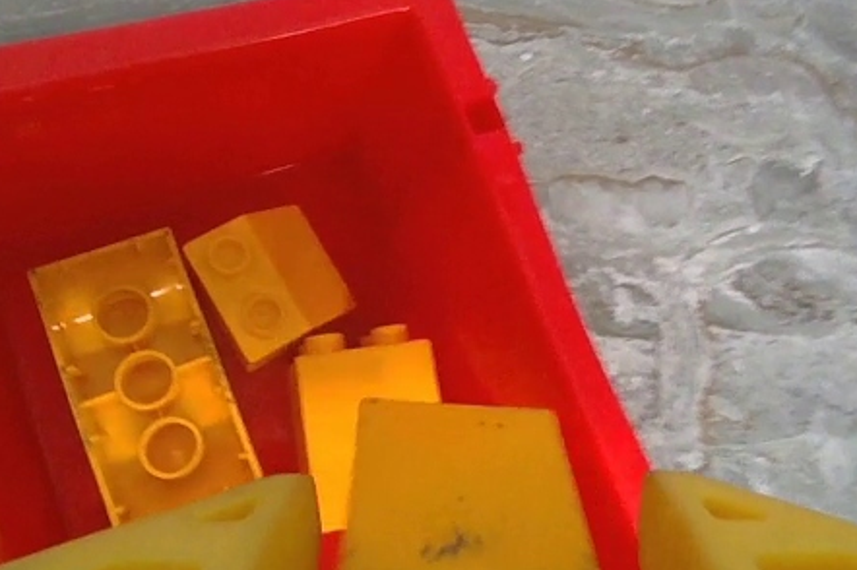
The orange-yellow lego at (159,423) never gets reached by a sideways scan starting at the image centre if the scan goes which way, right or left?
right
If this photo were flipped upside down, would the orange-yellow square brick at (272,282) appear above the orange-yellow lego at (159,423)?
no
When packing items in order from the camera's right side to its left side, would the gripper be packed after the orange-yellow square brick at (272,282)?
no
After turning the picture upside down, would the orange-yellow square brick at (272,282) end up nearer the bottom edge than the orange-yellow lego at (159,423)?
yes
